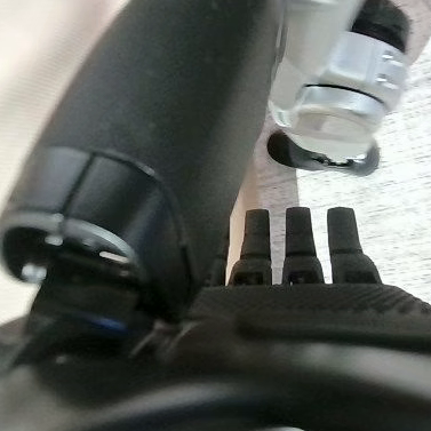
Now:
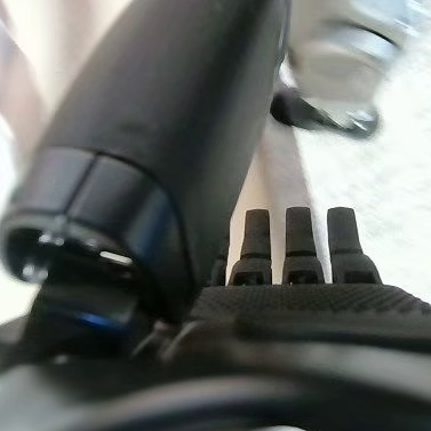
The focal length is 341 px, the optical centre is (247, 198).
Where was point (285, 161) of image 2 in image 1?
[279, 183]
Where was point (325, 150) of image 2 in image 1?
[319, 178]
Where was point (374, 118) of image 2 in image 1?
[371, 154]
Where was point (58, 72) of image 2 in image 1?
[59, 67]
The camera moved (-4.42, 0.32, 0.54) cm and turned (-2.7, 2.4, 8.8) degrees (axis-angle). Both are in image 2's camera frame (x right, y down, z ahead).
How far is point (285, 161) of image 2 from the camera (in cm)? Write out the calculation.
Match in image 1: (279, 183)
Lens distortion: small
Corrected for the turn = (279, 183) rotated by (2.7, -2.4, -8.8) degrees = (261, 163)
Parallax in x = 261 - 285 = -24 px
Pixels from centre = 261 - 247 = 14 px
Depth = (focal length * move right - pixels from centre * move ahead) / parallax = (341 * (-4.42) - 14 * 0.54) / (-24) = (-1507.22 - 7.56) / (-24) = -1514.78 / (-24) = 63.1 cm
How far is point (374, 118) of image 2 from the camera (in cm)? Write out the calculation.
Match in image 1: (371, 154)
Lens distortion: small
Corrected for the turn = (371, 154) rotated by (2.7, -2.4, -8.8) degrees = (347, 121)
Parallax in x = 347 - 374 = -27 px
Pixels from centre = 347 - 247 = 100 px
Depth = (focal length * move right - pixels from centre * move ahead) / parallax = (341 * (-4.42) - 100 * 0.54) / (-27) = (-1507.22 - 54) / (-27) = -1561.22 / (-27) = 57.8 cm
